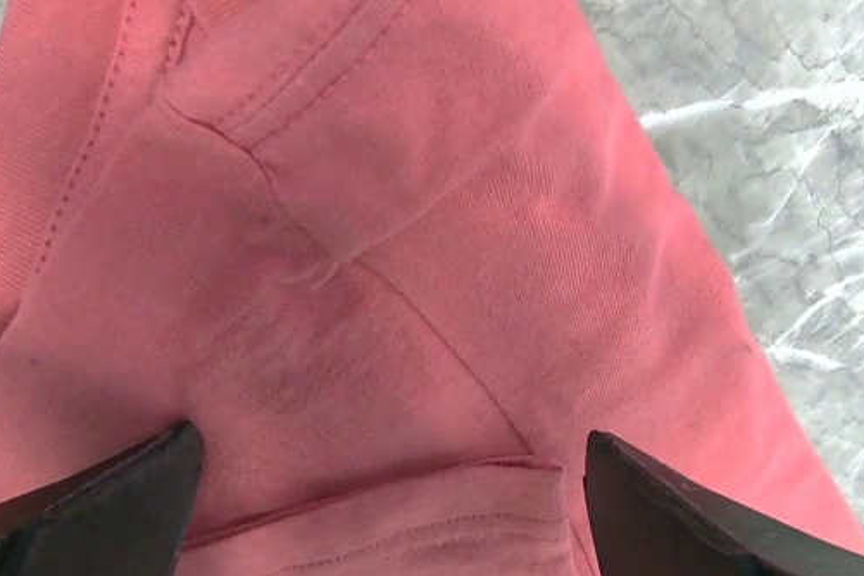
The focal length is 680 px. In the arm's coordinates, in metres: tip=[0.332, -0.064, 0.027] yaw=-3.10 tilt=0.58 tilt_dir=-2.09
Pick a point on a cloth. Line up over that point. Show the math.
Cloth: at (331, 204)
Spot straight below the gripper: (374, 420)
Error right in the picture ≈ -0.008 m
Error up in the picture ≈ 0.050 m
Picture right, in the arm's axes = (cos(yaw), sin(yaw)) = (cos(-3.10), sin(-3.10)) = (-0.999, -0.042)
Picture up, in the arm's axes = (-sin(yaw), cos(yaw)) = (0.042, -0.999)
Move = error right × picture right + error up × picture up = -0.008 × (-0.999, -0.042) + 0.050 × (0.042, -0.999) = (0.010, -0.050) m
Target = tip + move = (0.332, -0.064) + (0.010, -0.050) = (0.342, -0.114) m
Length of the move = √(0.010² + (-0.050)²) = 0.051 m
Lined up to begin with (within 0.02 m)? 0.051 ≥ 0.02, so no
